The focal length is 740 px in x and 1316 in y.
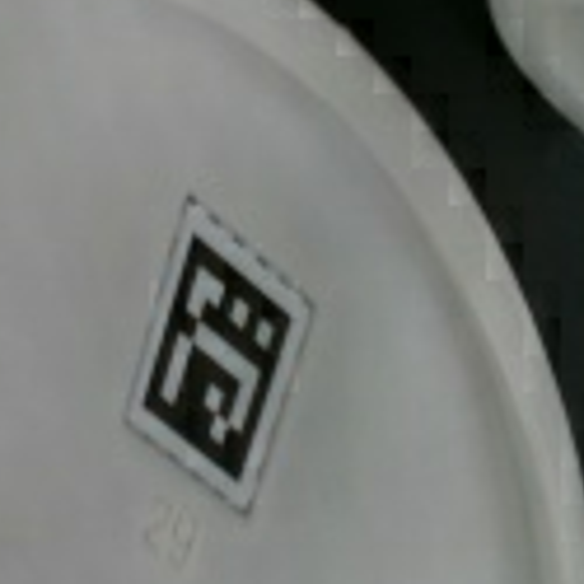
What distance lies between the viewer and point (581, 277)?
0.144 m

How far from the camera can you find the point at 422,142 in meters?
0.118

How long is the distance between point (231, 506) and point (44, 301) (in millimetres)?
40

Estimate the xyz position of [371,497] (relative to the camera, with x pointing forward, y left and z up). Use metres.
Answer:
(0.139, -0.015, -0.022)

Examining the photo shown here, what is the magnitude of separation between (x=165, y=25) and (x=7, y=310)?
39 mm

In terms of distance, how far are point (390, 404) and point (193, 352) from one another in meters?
0.036

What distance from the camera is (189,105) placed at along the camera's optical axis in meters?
0.122

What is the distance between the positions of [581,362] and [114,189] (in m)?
0.090

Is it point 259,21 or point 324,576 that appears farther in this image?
point 324,576

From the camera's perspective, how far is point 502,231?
0.140 meters

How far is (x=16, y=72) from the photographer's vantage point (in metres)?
0.117

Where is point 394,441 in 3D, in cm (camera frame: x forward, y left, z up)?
(13.8, -1.9, -1.6)

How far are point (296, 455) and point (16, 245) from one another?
0.054 metres

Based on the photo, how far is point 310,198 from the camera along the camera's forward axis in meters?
0.128

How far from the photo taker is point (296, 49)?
113 mm

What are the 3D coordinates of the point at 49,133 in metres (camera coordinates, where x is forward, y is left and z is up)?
(0.120, 0.040, 0.015)

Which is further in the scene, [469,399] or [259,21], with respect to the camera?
[469,399]

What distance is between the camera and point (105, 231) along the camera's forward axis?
12.4cm

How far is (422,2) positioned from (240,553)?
2.54 inches

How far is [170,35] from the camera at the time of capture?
0.119 metres
